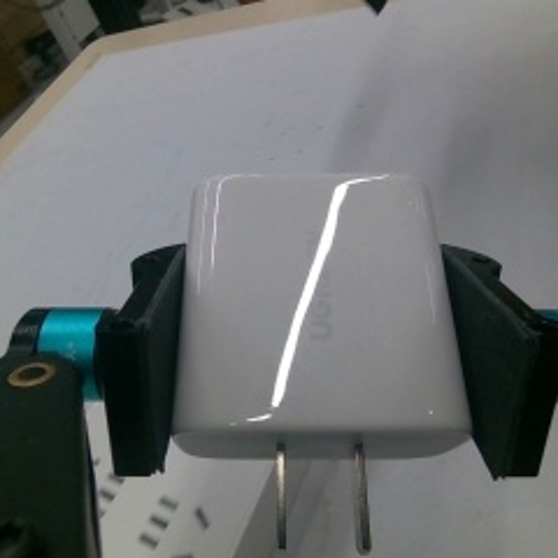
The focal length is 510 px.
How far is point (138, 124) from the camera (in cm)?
44.1
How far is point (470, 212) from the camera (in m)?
0.26
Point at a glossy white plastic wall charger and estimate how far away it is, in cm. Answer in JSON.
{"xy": [322, 359], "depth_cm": 8.3}
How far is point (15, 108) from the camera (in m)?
2.54
